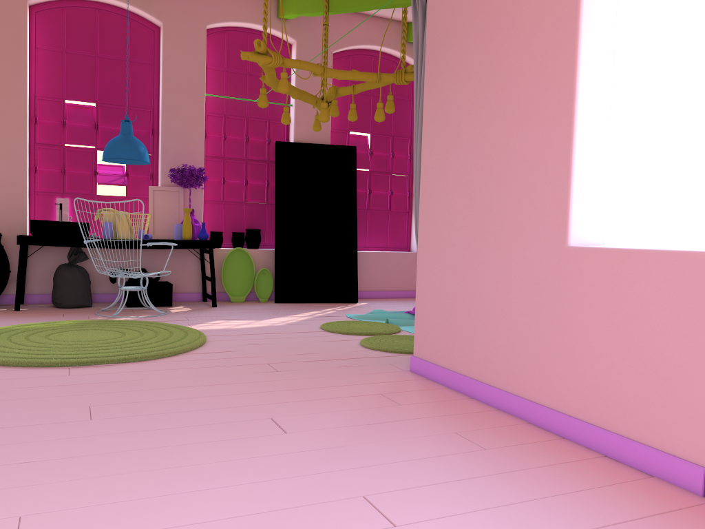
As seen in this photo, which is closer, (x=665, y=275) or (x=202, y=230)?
(x=665, y=275)

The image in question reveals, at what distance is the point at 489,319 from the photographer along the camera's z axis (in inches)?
138

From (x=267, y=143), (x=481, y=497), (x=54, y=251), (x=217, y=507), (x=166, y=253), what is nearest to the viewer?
(x=217, y=507)

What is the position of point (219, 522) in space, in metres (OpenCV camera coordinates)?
(-0.43, 0.81, 1.98)

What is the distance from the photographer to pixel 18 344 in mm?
4566

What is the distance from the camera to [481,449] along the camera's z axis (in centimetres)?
275

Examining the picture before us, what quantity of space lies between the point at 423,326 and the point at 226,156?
16.7 ft

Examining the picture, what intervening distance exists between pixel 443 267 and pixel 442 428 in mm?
1220

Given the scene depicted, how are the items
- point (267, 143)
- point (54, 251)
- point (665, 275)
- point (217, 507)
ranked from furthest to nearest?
point (267, 143), point (54, 251), point (665, 275), point (217, 507)

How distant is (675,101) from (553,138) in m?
0.83

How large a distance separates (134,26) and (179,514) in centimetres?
727

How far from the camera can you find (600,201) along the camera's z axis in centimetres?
303

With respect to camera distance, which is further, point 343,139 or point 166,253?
point 343,139

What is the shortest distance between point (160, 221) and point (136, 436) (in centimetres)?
536

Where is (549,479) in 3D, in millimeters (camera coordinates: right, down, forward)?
(784, 827, 2435)

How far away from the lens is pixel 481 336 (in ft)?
11.7

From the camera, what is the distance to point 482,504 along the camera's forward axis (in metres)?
2.18

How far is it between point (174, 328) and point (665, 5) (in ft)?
14.4

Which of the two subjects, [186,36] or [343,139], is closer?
[186,36]

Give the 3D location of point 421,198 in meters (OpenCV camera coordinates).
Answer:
(0.48, -0.50, 4.19)

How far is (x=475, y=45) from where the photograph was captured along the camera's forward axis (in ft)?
12.0

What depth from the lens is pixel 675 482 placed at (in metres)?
2.41

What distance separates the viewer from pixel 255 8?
8.15 metres
